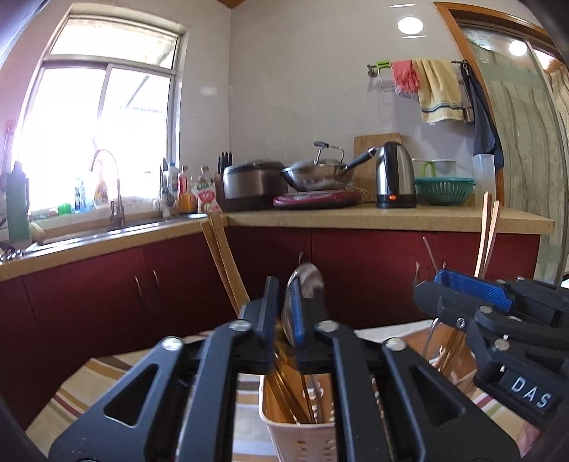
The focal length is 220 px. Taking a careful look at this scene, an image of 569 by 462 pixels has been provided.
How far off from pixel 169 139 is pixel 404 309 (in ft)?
5.222

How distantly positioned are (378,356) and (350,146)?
3.887 feet

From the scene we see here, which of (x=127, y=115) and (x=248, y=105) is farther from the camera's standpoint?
(x=248, y=105)

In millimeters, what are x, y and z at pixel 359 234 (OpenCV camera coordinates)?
(205, 15, 575)

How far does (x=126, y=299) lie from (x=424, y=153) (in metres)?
1.348

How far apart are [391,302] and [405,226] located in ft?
0.728

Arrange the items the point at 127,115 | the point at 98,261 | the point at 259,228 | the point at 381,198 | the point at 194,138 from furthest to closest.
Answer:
the point at 194,138
the point at 127,115
the point at 259,228
the point at 381,198
the point at 98,261

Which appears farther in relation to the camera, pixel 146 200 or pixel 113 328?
pixel 146 200

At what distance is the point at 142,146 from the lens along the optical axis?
110.4cm

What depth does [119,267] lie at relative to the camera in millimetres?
481

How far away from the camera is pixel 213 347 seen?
0.063m

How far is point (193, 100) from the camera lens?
1277 mm

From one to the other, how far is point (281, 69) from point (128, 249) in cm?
143.3

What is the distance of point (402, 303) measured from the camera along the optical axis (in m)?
0.526

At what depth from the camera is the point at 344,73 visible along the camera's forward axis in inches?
39.75

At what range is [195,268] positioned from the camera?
717 millimetres

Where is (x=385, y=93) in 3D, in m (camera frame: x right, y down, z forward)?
(0.538, -0.726, 0.917)

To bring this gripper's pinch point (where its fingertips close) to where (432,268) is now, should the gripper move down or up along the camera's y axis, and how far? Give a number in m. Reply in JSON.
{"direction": "down", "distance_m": 0.068}

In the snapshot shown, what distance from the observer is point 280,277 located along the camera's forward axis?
76.6cm

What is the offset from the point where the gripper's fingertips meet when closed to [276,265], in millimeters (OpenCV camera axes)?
(-27, 92, 633)

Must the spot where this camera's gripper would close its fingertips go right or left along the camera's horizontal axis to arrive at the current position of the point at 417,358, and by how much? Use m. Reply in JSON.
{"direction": "right", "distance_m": 0.046}

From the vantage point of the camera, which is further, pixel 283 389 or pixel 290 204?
pixel 290 204

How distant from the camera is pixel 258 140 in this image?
4.699 ft

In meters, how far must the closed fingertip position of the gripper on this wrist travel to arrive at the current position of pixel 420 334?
0.117

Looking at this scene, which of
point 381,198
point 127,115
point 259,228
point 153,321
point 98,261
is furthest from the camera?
point 127,115

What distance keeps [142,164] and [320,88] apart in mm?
1188

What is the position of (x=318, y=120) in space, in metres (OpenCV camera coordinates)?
(0.196, -0.639, 1.167)
